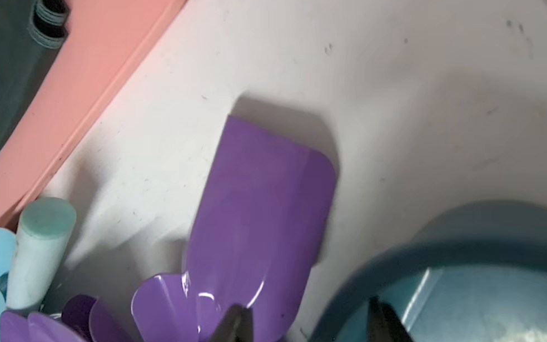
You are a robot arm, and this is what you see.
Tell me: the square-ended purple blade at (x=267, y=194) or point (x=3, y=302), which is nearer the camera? The square-ended purple blade at (x=267, y=194).
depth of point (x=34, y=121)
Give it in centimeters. 26.6 cm.
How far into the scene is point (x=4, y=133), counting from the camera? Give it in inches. 10.9 in.
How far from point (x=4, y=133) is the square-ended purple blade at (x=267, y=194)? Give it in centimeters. 22.4 cm.
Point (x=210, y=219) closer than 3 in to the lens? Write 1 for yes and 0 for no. 0
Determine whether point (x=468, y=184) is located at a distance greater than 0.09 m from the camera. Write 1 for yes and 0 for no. 1
